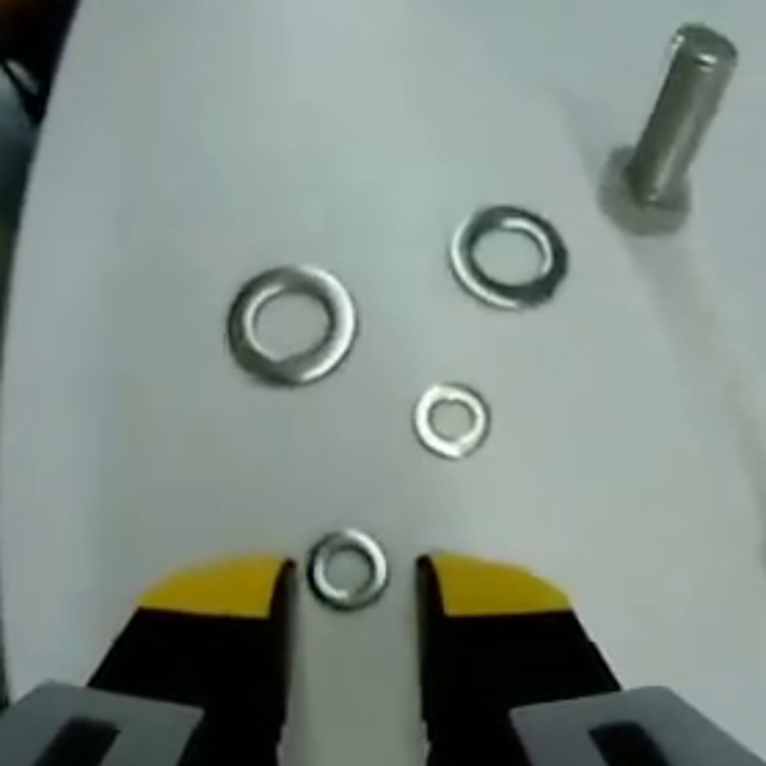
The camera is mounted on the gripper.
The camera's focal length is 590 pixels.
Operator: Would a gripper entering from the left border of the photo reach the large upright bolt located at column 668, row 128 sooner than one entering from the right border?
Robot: No
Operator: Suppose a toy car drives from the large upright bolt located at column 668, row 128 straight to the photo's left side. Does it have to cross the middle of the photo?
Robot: Yes
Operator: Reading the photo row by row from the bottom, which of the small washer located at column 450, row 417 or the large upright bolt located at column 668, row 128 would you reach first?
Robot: The small washer
